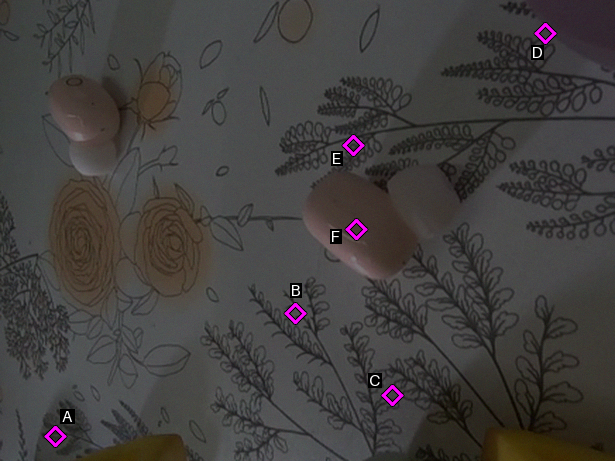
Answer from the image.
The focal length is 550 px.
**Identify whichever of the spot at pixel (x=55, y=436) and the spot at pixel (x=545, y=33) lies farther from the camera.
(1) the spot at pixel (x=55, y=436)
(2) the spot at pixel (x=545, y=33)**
(1)

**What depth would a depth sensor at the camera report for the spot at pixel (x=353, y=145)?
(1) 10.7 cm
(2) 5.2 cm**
(1)

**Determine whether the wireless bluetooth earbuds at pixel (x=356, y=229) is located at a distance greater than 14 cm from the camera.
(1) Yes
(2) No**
(2)

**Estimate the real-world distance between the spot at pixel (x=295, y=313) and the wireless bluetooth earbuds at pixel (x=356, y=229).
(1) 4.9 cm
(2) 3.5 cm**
(2)

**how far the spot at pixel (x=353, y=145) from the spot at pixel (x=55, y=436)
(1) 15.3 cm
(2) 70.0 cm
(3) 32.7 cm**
(1)

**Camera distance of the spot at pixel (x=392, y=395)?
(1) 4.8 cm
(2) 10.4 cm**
(2)

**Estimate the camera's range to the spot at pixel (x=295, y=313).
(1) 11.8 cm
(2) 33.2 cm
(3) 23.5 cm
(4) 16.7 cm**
(1)

